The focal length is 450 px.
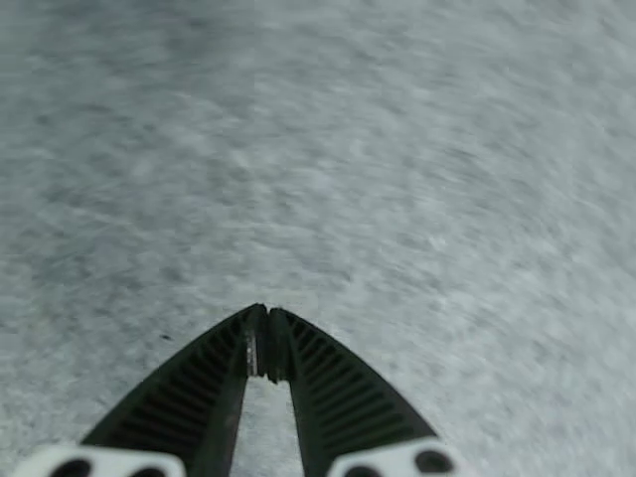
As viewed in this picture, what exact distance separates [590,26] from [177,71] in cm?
18.4

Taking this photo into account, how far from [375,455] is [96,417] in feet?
0.703

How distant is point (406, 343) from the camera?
0.233 m

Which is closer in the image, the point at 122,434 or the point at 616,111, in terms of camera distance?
the point at 122,434

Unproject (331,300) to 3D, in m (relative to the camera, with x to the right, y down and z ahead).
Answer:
(0.010, 0.033, 0.227)

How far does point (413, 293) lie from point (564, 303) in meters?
0.078

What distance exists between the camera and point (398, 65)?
20.3 centimetres

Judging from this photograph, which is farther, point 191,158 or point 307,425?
point 191,158

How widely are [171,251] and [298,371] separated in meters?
0.136

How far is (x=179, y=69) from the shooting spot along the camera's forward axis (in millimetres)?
202

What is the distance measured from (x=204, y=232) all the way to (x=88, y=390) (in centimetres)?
10.6

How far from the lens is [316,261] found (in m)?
0.222

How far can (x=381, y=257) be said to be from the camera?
0.222m

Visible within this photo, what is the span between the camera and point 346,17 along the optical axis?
19.8cm

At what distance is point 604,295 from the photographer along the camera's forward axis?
0.757ft

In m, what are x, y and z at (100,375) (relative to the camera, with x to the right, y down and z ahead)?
(-0.108, 0.072, 0.234)

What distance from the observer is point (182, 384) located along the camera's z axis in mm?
96

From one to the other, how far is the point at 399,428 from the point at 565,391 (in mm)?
204

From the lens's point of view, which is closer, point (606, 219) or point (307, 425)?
point (307, 425)

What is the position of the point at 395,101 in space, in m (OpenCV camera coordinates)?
(0.038, -0.060, 0.206)

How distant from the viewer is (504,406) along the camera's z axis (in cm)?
24.5
